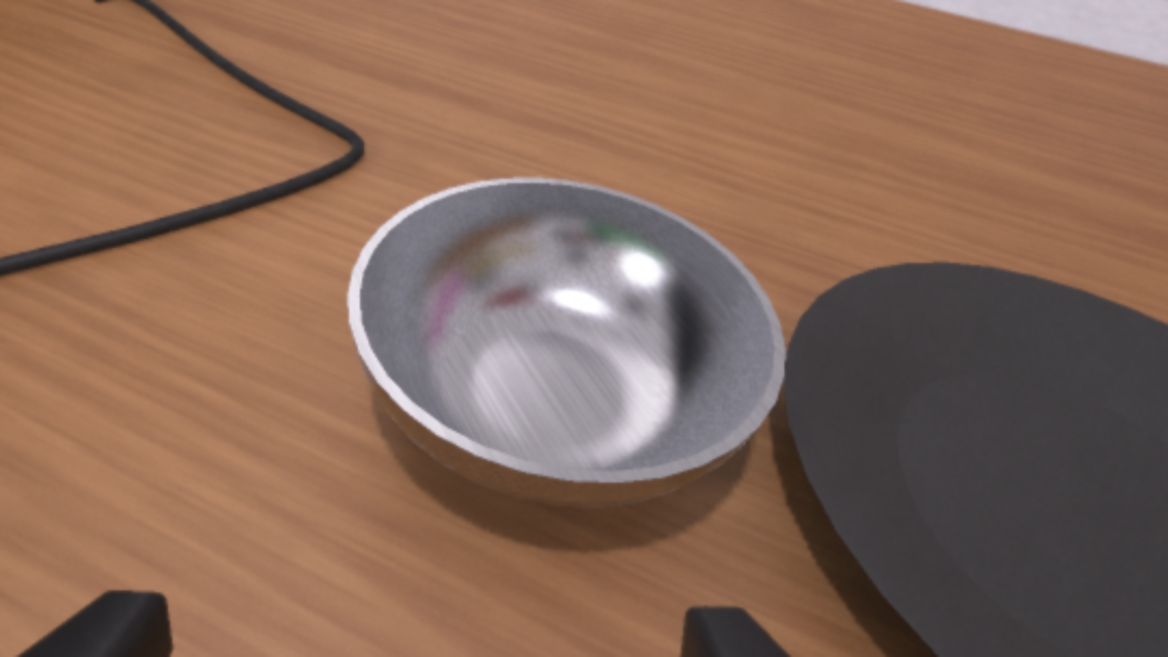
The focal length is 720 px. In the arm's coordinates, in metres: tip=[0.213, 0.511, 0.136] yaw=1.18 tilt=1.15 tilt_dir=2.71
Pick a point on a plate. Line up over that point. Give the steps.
Plate: pixel (1007, 466)
Going straight down, the gripper lands: below the picture
Gap right in the picture ~ 0.175 m
Gap up in the picture ~ 0.093 m
Picture right, in the arm's axes = (cos(yaw), sin(yaw)) = (cos(1.18), sin(1.18)) = (0.381, 0.925)
Picture up, in the arm's axes = (-sin(yaw), cos(yaw)) = (-0.925, 0.381)
Move = gap right * picture right + gap up * picture up = 0.175 * (0.381, 0.925) + 0.093 * (-0.925, 0.381) = (-0.019, 0.197) m
Target = tip + move = (0.213, 0.511) + (-0.019, 0.197) = (0.194, 0.708) m
Distance to move = sqrt((-0.019)**2 + 0.197**2) = 0.198 m
Lined up before moving (within 0.02 m)? 0.198 >= 0.02, so no
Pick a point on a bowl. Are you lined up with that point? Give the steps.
Bowl: pixel (563, 341)
Going straight down, the gripper lands: below the picture
Gap right in the picture ~ 0.036 m
Gap up in the picture ~ 0.130 m
Picture right, in the arm's axes = (cos(yaw), sin(yaw)) = (cos(1.18), sin(1.18)) = (0.381, 0.925)
Picture up, in the arm's axes = (-sin(yaw), cos(yaw)) = (-0.925, 0.381)
Move = gap right * picture right + gap up * picture up = 0.036 * (0.381, 0.925) + 0.130 * (-0.925, 0.381) = (-0.107, 0.083) m
Target = tip + move = (0.213, 0.511) + (-0.107, 0.083) = (0.106, 0.594) m
Distance to move = sqrt((-0.107)**2 + 0.083**2) = 0.135 m
Lined up (within 0.02 m)? 0.135 >= 0.02, so no
